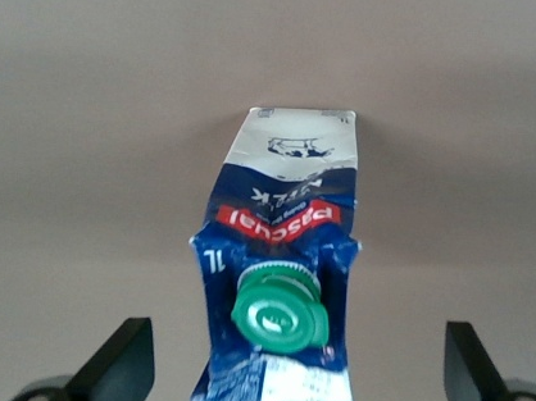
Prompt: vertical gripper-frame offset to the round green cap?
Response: Up by 4 mm.

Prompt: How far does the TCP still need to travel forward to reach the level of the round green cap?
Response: 6 mm.

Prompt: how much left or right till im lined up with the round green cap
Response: Left by 9 mm.

